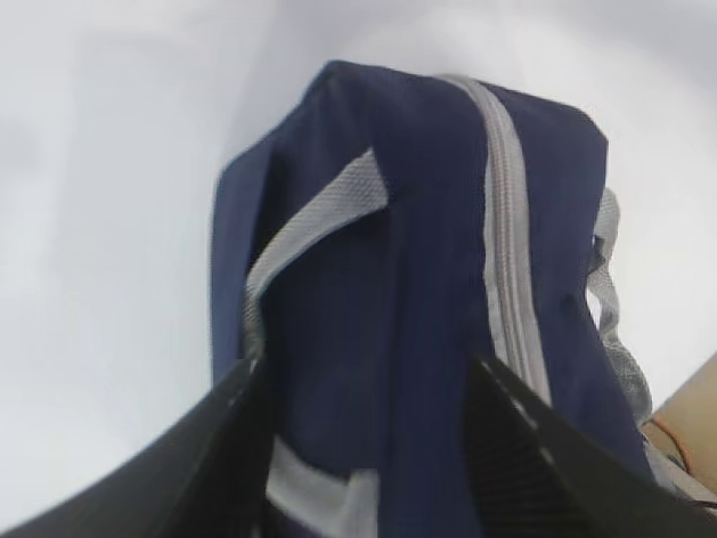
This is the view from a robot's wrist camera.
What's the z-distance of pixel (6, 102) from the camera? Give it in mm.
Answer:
About 367 mm.
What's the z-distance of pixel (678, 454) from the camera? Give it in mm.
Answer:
About 1187 mm.
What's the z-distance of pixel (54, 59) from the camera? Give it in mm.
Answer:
About 373 mm.
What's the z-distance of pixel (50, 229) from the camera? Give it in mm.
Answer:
About 363 mm.
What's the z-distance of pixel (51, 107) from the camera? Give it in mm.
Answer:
About 370 mm.
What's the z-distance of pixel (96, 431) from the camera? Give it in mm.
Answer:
About 355 mm.
